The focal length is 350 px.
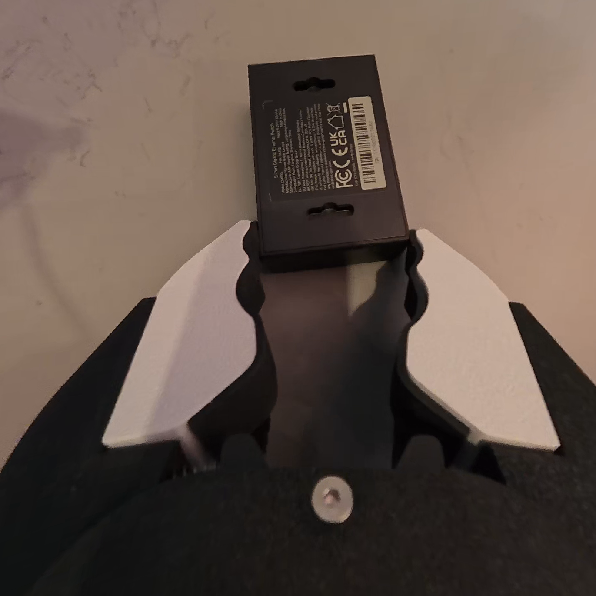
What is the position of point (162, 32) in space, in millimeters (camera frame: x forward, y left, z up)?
(166, 66, 132)

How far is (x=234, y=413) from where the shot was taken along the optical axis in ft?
0.23

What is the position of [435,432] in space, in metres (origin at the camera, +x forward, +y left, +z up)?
(0.068, -0.027, -0.025)

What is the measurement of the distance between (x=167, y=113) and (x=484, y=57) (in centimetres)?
15.8

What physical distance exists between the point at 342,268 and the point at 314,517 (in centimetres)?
10.4

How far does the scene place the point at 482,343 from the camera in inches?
2.99

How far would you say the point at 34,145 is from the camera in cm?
16.1

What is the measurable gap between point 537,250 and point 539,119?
67 mm

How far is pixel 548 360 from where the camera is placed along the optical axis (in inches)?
2.81

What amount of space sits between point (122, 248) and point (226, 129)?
6.9cm

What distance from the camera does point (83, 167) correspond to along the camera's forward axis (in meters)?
0.16

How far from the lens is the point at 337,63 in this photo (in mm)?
128

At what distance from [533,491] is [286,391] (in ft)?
0.31

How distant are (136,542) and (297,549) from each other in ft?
0.07

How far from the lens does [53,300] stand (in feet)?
0.49

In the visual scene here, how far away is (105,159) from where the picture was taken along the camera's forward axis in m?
0.16

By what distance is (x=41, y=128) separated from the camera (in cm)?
16.2

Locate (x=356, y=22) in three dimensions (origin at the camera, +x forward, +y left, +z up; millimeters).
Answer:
(161, -30, 141)
